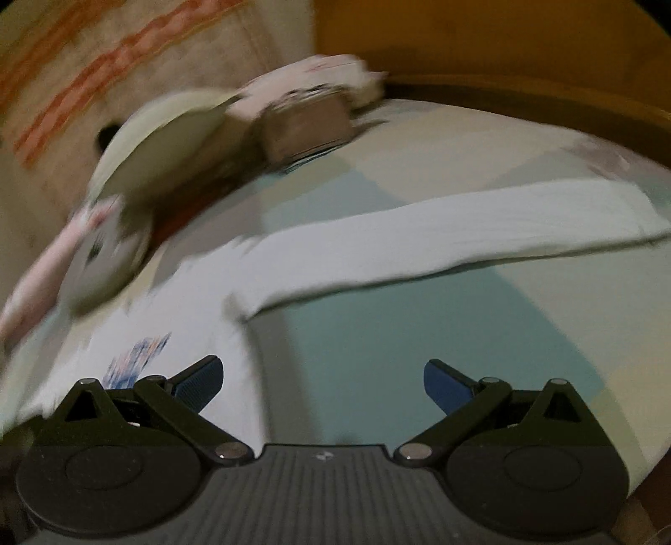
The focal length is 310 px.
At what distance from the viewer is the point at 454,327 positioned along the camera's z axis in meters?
0.212

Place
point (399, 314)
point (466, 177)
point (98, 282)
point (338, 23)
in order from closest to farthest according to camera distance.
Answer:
point (399, 314) < point (466, 177) < point (98, 282) < point (338, 23)

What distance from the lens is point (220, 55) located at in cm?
177.8

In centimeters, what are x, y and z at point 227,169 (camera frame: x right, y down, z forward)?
(-23.8, -28.9, 69.6)

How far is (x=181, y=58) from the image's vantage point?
1697 millimetres

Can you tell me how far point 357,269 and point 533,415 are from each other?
0.769ft

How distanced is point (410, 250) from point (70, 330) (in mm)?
776

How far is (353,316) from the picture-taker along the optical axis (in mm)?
262

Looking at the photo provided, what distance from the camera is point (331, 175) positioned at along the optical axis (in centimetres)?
51.8

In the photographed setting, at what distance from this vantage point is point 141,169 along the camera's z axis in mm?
592

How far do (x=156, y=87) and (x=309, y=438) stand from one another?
2.590m

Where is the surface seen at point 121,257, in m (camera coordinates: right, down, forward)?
(-0.445, -0.067, 0.576)

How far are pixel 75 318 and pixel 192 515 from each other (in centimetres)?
84.7

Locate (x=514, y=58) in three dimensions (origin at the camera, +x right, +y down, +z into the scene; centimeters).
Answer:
(33.1, -39.9, 35.2)

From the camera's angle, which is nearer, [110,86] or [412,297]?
[412,297]

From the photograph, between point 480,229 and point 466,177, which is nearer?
point 480,229

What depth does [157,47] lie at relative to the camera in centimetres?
157.1

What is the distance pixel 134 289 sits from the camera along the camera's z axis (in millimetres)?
540

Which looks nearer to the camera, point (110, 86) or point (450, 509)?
point (450, 509)

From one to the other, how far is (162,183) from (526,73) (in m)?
0.864

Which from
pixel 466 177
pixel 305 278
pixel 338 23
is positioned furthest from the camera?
pixel 338 23

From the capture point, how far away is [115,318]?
1.557 ft

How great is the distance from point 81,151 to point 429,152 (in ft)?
8.752
